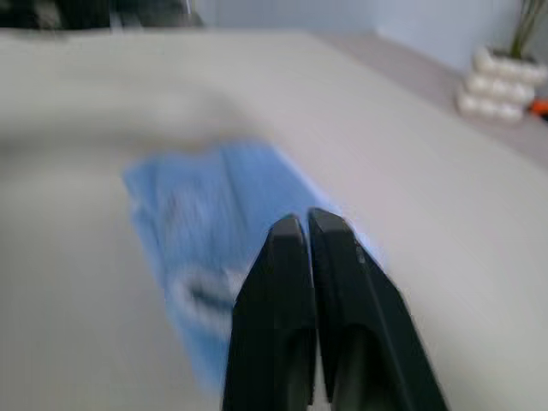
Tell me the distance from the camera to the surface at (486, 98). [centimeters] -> 46.9 centimeters
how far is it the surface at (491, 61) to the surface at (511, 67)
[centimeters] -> 2.6 centimeters
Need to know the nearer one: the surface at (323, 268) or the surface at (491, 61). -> the surface at (323, 268)
